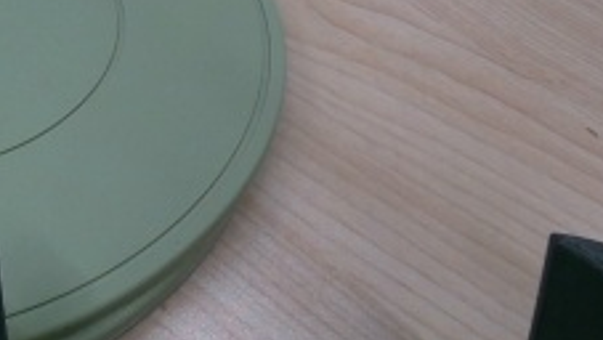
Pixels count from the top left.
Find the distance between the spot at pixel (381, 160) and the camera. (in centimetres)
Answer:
Maybe 14.8 cm.
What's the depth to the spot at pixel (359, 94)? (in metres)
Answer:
It's about 0.160 m away.
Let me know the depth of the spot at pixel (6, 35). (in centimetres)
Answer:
The depth is 13.0 cm.
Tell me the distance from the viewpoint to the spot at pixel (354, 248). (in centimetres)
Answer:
Close to 13.2 cm.
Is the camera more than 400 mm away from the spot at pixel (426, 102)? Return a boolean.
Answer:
False
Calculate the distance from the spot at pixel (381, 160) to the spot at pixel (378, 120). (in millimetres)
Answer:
They're about 13 mm apart.
